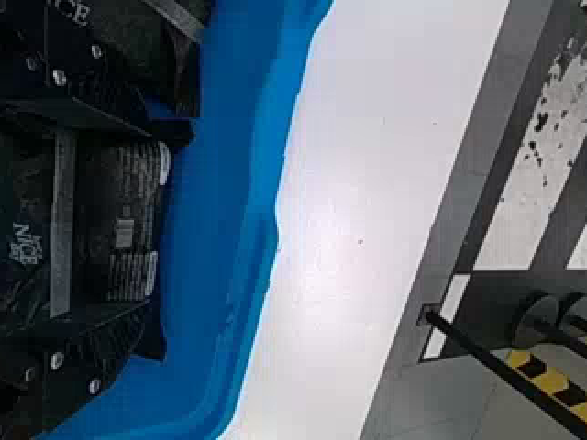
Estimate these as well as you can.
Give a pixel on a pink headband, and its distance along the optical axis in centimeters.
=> I don't see a pink headband.
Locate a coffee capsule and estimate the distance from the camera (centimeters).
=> I don't see a coffee capsule.
